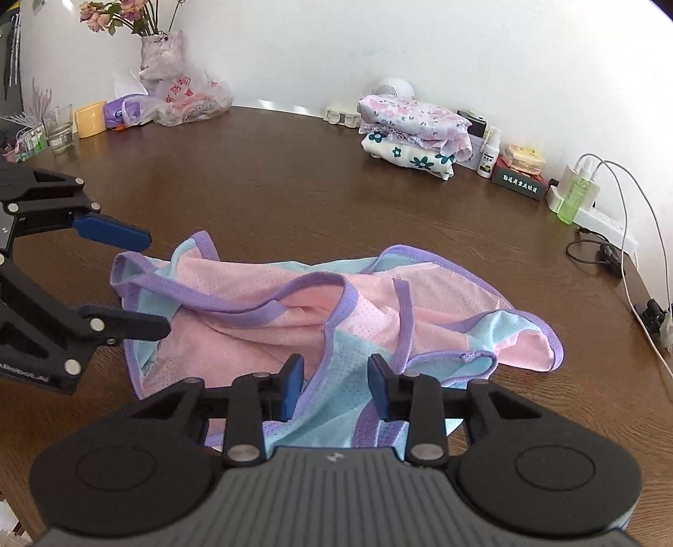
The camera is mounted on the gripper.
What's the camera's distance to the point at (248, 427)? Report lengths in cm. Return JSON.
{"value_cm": 6}
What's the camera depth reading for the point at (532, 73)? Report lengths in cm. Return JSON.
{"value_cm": 41}
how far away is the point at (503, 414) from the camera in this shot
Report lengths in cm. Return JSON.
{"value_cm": 7}
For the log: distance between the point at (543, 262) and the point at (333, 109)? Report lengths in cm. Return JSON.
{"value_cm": 53}
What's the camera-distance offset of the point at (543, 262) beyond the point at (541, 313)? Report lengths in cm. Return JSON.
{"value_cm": 7}
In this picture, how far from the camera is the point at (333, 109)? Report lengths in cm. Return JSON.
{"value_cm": 62}
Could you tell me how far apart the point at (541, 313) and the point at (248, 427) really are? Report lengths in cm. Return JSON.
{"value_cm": 30}
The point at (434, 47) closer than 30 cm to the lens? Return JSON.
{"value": false}
